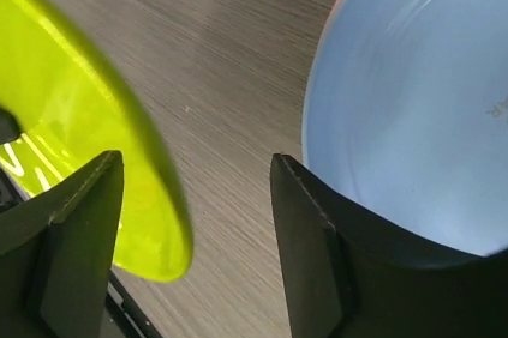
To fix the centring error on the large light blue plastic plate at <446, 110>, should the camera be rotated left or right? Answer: Right.
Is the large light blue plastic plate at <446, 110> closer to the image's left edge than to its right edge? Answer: No.
